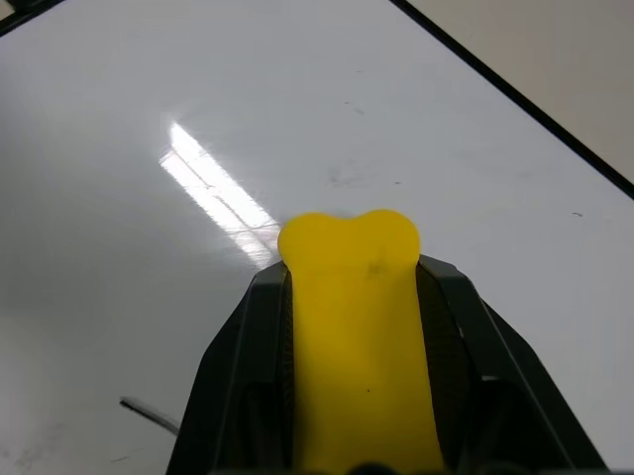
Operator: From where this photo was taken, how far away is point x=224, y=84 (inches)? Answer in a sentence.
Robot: It's 5.0 in away.
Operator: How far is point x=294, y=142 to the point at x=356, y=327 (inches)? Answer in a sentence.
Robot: My estimate is 2.5 in.
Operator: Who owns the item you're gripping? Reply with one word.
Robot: Unknown
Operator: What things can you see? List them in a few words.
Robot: Yellow object, black gripper jaws, white surface, thin dark stick
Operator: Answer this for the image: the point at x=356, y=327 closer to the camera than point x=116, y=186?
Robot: yes
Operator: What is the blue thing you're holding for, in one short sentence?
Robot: The thing I'm holding is yellow, not blue, and I can't tell what it's for.
